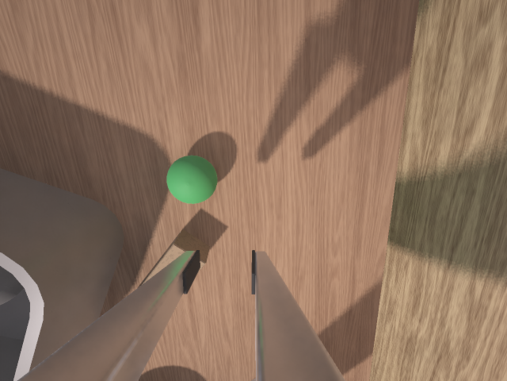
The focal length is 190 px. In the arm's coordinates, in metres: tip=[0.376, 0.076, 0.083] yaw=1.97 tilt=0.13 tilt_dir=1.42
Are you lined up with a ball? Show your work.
Ball: at (192, 179)
Where the gripper would land: (228, 214)
Gap right in the picture ≈ -0.025 m
Gap up in the picture ≈ 0.042 m
Picture right, in the arm's axes = (cos(yaw), sin(yaw)) = (cos(1.97), sin(1.97)) = (-0.389, 0.921)
Picture up, in the arm's axes = (-sin(yaw), cos(yaw)) = (-0.921, -0.389)
Move = gap right × picture right + gap up × picture up = -0.025 × (-0.389, 0.921) + 0.042 × (-0.921, -0.389) = (-0.029, -0.039) m
Target = tip + move = (0.376, 0.076) + (-0.029, -0.039) = (0.347, 0.037) m
Distance to move = √((-0.029)² + (-0.039)²) = 0.049 m
Lined up (within 0.02 m)? 0.049 ≥ 0.02, so no
